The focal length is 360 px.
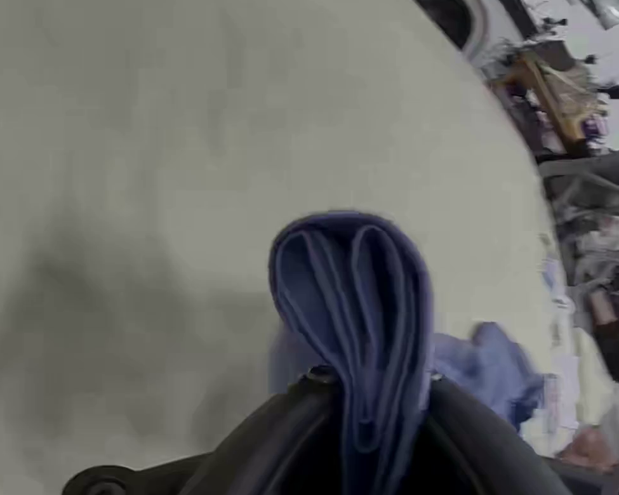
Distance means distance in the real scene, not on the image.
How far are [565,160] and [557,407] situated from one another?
1.250 meters

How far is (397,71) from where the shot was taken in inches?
21.48

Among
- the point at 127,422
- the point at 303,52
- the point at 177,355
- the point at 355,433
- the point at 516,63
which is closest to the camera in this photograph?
the point at 355,433

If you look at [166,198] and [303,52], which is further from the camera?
[303,52]

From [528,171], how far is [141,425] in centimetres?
131.7

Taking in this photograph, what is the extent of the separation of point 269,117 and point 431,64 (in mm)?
567

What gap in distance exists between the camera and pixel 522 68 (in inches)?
47.10

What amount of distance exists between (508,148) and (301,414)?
3.738 feet

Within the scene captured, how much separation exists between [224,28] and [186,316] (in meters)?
0.261

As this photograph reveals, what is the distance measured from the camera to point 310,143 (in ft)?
1.132

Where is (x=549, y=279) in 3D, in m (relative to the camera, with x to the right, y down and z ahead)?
(0.646, 0.109, 0.842)

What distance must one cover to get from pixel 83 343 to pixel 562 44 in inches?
82.38

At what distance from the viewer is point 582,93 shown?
4.090ft

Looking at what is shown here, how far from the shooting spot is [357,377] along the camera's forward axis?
0.089 meters

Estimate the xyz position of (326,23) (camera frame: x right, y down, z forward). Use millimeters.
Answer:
(14, -305, 432)

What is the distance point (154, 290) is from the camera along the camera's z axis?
214mm

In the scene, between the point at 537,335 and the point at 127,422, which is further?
the point at 537,335

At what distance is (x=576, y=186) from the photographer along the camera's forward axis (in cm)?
136.9

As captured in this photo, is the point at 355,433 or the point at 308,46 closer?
the point at 355,433

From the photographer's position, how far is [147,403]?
0.192m

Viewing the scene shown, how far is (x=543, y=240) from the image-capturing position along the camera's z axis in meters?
0.928

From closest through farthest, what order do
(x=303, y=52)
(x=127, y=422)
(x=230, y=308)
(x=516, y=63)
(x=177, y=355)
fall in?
(x=127, y=422) < (x=177, y=355) < (x=230, y=308) < (x=303, y=52) < (x=516, y=63)

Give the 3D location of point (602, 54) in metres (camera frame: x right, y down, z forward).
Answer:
(5.009, -3.220, 4.176)
